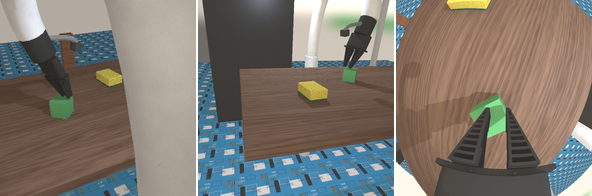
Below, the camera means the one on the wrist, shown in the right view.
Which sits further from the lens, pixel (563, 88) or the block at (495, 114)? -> Pixel (563, 88).
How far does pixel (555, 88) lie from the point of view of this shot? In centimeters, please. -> 17.9 cm.
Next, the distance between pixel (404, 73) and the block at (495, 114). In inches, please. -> 11.5 in.
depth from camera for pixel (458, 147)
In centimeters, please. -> 7.0 cm.
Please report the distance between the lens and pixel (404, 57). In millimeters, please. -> 172 mm.
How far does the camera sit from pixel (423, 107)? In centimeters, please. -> 19.8 cm.
